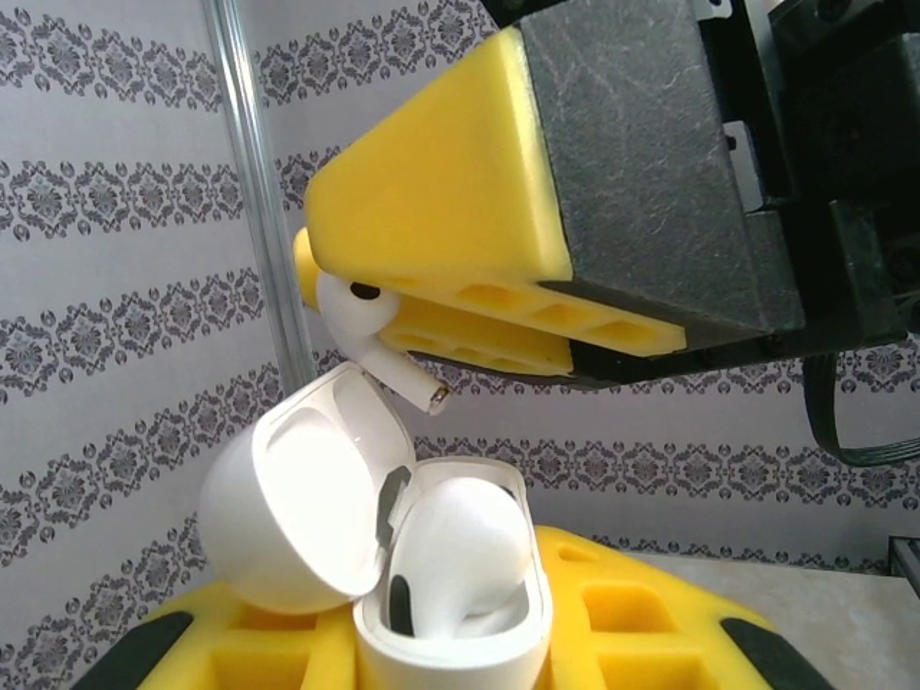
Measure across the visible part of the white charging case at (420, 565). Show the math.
True span ~ 3.8 cm
Opposite edges: (231, 442), (547, 648)
Apparent span = sqrt((547 - 231)**2 + (648 - 442)**2) = 377 px
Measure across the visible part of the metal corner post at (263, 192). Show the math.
True span ~ 4.5 cm
Opposite edges: (243, 197), (277, 190)
Apparent span = sqrt((277 - 243)**2 + (197 - 190)**2) = 35 px
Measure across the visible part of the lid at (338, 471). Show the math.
True span ~ 2.2 cm
Opposite edges: (292, 396), (386, 549)
Apparent span = sqrt((386 - 292)**2 + (549 - 396)**2) = 180 px
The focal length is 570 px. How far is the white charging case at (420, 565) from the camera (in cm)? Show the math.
Depth = focal length * true span / apparent span = 570 * 3.8 / 377 = 5.7 cm
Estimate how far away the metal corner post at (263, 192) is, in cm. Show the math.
Depth = focal length * true span / apparent span = 570 * 4.5 / 35 = 73.3 cm
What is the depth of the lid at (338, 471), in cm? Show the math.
Depth = focal length * true span / apparent span = 570 * 2.2 / 180 = 7.0 cm
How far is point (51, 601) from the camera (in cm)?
51.4
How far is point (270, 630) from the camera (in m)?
0.06
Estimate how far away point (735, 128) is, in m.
0.09
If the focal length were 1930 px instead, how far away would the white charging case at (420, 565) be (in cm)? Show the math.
Depth = focal length * true span / apparent span = 1930 * 3.8 / 377 = 19.5 cm
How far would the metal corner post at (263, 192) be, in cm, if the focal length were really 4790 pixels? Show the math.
Depth = focal length * true span / apparent span = 4790 * 4.5 / 35 = 615.9 cm
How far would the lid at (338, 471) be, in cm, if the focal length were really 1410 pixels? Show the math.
Depth = focal length * true span / apparent span = 1410 * 2.2 / 180 = 17.2 cm
